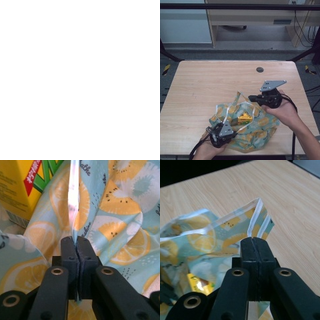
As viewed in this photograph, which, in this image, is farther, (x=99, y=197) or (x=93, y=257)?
(x=99, y=197)

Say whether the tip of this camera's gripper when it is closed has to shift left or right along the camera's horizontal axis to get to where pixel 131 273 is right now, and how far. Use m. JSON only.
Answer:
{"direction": "right", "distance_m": 0.045}

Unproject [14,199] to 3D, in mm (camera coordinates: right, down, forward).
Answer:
(-52, -32, 108)

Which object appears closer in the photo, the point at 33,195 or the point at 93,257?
the point at 93,257

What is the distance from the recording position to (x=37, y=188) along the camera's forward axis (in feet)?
0.35

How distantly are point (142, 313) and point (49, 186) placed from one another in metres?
0.10

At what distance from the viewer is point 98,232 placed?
135 millimetres

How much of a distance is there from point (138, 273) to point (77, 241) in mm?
52

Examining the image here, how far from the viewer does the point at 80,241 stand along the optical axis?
0.308 ft

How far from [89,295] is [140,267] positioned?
0.05 metres

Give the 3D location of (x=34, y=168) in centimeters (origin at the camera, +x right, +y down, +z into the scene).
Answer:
(-3.0, -4.8, 9.3)

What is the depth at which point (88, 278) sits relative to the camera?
77mm

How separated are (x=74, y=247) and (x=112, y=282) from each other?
35mm

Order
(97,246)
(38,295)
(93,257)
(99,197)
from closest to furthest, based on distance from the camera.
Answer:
(38,295)
(93,257)
(97,246)
(99,197)

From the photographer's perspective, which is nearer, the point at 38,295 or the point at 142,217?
the point at 38,295

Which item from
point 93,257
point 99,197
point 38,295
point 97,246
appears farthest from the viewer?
point 99,197

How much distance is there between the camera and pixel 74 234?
0.318 feet

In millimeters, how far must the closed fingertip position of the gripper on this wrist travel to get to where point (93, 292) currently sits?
44

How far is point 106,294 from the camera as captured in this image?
0.06 metres

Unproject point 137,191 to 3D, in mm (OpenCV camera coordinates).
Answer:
(54, -47, 148)

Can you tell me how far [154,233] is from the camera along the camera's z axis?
0.13 meters

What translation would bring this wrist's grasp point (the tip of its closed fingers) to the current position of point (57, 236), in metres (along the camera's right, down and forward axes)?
(-0.011, -0.010, 0.003)

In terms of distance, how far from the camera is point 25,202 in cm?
10.5

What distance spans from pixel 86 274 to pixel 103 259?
0.173 feet

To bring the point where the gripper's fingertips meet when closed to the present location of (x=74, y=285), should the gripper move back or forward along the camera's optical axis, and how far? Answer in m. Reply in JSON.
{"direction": "back", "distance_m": 0.035}

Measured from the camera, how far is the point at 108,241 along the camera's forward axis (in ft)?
0.43

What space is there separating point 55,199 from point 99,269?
0.228ft
